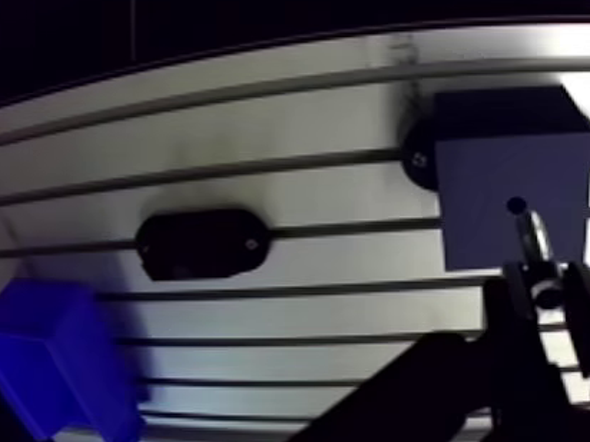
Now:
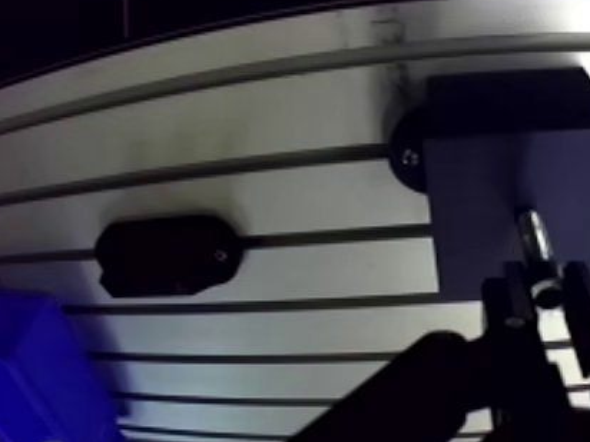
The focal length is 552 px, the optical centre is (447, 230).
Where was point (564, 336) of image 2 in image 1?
[551, 320]
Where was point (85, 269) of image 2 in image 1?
[122, 259]
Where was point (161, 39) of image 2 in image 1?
[207, 55]
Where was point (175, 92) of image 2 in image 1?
[218, 101]
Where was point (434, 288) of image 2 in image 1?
[442, 274]
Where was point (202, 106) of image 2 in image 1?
[242, 114]
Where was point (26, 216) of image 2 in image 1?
[68, 210]
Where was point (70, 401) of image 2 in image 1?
[100, 382]
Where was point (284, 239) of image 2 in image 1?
[307, 231]
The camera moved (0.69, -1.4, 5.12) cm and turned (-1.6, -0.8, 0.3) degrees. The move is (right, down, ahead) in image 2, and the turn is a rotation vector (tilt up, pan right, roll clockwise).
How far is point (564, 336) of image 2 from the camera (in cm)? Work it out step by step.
Match in image 1: (551, 320)
Lens distortion: small
Without the rotation = (551, 320) rotated by (1.6, 0.8, -0.3) degrees = (559, 304)
Parallax in y = 304 - 336 = -32 px
Pixels from centre = 304 - 230 = 74 px
Depth = (focal length × move down - pixels from centre × move ahead) / parallax = (552 × (-1.4) - 74 × 5.12) / (-32) = (-772.8 - 378.88) / (-32) = -1151.68 / (-32) = 36.0 cm
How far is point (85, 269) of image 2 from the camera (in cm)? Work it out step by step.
Match in image 1: (122, 259)
Lens distortion: too large to triangulate
Depth ≈ 31.9 cm
